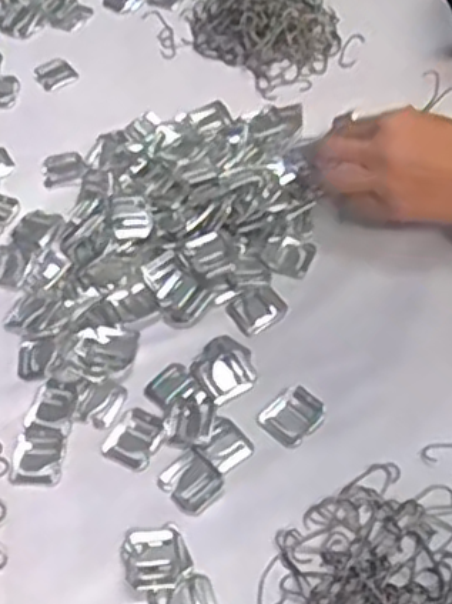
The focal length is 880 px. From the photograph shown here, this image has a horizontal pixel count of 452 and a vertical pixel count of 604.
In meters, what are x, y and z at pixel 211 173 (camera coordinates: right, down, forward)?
(-0.010, -0.091, 0.626)

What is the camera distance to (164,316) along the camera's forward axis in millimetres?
584

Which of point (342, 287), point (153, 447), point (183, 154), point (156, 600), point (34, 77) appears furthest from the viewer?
point (34, 77)

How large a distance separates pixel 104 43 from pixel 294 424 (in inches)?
16.53

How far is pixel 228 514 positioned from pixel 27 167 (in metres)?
0.334

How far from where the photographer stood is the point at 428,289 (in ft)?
1.904

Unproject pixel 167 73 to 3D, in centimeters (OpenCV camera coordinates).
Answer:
(-4.9, -19.3, 75.4)

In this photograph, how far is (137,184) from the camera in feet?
2.109

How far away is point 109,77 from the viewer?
0.757 metres

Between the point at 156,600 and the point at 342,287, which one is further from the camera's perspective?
the point at 342,287

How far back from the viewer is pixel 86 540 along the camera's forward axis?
495mm

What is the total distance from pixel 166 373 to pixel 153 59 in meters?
0.328

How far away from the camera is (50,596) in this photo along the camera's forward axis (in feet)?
1.562

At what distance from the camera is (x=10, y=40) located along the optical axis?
0.785m

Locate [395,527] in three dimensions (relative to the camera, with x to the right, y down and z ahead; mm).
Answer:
(95, 126, 482)

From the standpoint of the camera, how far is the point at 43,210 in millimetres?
663

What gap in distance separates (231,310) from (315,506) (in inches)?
5.96

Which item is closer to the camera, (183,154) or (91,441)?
(91,441)

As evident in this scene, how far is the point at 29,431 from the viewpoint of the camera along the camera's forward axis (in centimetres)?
53.9

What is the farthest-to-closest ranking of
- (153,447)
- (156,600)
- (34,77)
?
(34,77)
(153,447)
(156,600)

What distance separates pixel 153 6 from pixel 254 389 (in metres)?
0.421

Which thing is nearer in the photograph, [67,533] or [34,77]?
[67,533]

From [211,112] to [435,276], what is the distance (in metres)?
0.226
